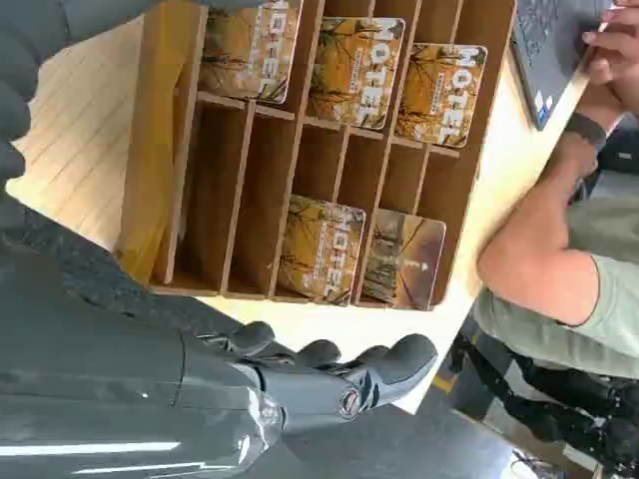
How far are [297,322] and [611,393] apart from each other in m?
1.850

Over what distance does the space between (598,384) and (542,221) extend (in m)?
1.551

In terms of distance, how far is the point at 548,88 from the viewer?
594mm

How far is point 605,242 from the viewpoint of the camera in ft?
2.261

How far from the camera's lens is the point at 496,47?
0.255 metres

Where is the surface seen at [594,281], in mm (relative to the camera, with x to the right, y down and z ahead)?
(353, 54, 543)

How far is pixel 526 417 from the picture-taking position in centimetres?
183.0

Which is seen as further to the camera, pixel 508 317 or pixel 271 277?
pixel 508 317

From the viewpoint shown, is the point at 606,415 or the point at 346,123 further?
the point at 606,415

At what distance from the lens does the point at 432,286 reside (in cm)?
25.1

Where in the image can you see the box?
[302,149]

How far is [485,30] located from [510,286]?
0.386 meters

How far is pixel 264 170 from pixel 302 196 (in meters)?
0.028

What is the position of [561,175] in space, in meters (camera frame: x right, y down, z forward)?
(0.367, -0.098, 0.646)

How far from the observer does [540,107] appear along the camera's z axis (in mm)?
589

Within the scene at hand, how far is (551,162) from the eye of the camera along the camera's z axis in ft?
2.204

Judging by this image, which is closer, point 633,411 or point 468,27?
point 468,27

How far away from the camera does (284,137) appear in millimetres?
225
